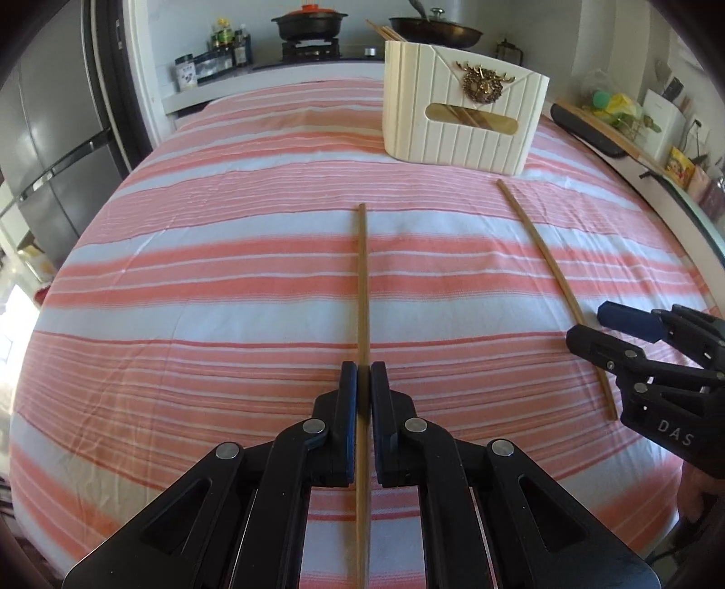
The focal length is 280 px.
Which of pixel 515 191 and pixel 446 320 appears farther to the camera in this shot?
pixel 515 191

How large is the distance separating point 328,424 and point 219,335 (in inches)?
3.51

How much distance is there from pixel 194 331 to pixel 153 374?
36 mm

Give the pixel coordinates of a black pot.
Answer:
(311, 22)

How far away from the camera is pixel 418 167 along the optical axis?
0.240 meters

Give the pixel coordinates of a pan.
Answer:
(434, 30)

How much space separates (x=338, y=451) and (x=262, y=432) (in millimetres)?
56

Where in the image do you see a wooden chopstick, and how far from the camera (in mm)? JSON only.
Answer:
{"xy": [362, 281], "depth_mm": 159}

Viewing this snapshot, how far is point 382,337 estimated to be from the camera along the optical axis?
0.452 feet

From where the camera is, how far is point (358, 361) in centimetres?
13.0

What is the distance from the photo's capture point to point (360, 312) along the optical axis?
0.146 meters

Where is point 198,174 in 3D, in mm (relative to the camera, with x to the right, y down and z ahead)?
(-174, -135, 244)

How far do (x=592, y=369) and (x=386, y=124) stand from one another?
0.913 feet

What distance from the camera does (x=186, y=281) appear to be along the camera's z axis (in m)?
0.156

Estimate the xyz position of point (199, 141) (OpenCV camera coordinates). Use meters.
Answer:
(-0.234, -0.231, 0.310)

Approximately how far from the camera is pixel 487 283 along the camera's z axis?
0.158 meters

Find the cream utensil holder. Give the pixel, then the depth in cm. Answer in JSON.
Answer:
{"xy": [461, 122], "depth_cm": 21.1}

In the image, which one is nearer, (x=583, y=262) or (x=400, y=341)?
(x=400, y=341)

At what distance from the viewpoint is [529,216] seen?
0.677 feet

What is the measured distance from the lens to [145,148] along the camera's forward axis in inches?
19.88

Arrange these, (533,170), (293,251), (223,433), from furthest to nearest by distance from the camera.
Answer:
(533,170) → (293,251) → (223,433)

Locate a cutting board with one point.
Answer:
[602,127]
